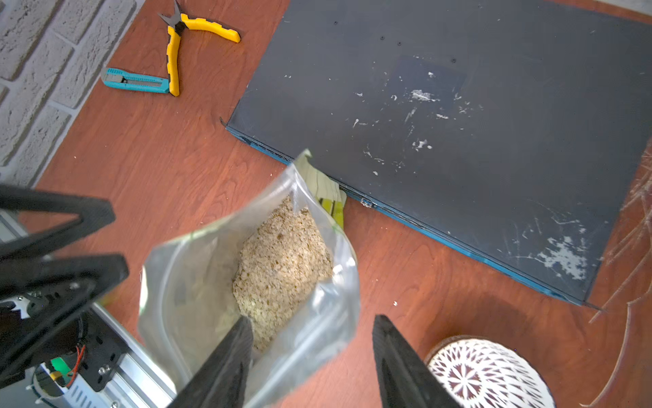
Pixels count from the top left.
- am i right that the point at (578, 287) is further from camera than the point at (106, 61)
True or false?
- false
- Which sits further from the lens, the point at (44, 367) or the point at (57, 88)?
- Looks like the point at (57, 88).
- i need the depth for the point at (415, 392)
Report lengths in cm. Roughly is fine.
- It's roughly 6 centimetres from the lens.
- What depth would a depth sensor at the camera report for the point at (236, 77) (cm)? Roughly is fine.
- 39 centimetres.
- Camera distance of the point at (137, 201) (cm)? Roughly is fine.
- 39 centimetres from the camera.
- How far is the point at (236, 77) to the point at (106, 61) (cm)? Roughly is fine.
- Around 35 centimetres, point to point.
